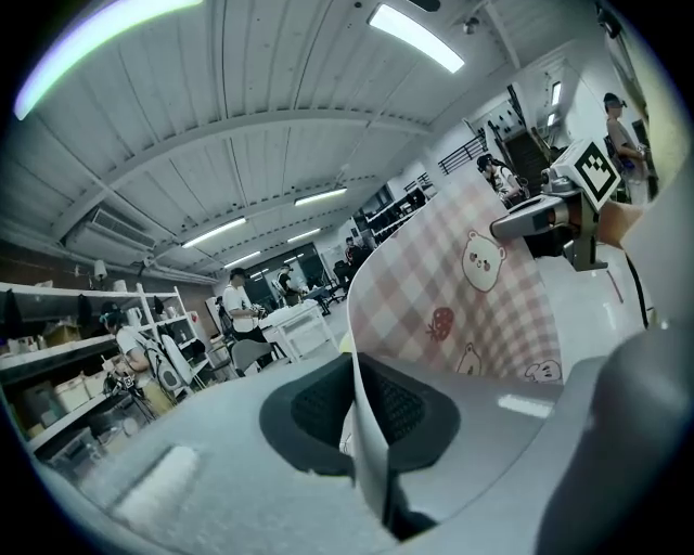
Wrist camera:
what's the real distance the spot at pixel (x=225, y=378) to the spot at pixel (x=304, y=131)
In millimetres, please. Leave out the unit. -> 4054
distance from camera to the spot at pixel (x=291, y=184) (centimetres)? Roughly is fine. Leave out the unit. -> 281
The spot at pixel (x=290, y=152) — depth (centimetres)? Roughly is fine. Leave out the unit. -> 198
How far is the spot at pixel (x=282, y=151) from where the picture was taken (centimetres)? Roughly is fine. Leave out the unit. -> 189
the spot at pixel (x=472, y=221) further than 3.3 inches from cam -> yes
